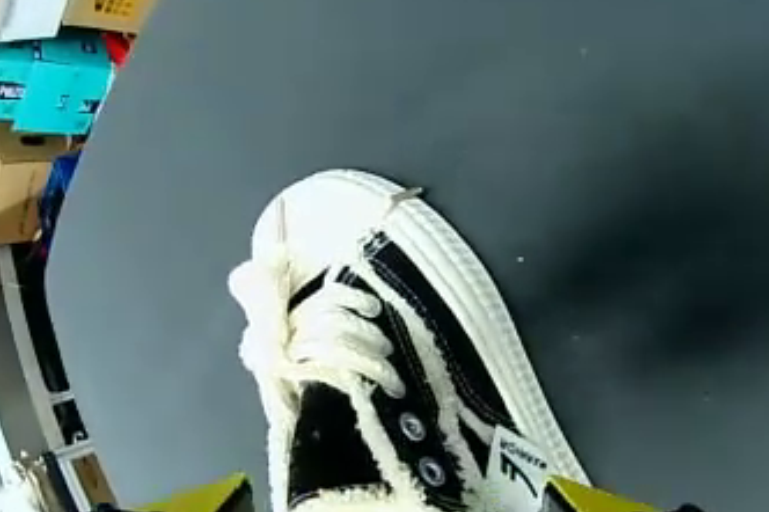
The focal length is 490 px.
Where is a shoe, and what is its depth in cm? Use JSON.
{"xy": [392, 378], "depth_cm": 17.4}
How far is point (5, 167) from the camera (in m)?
1.290
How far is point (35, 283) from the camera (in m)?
1.649
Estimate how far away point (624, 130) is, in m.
0.180
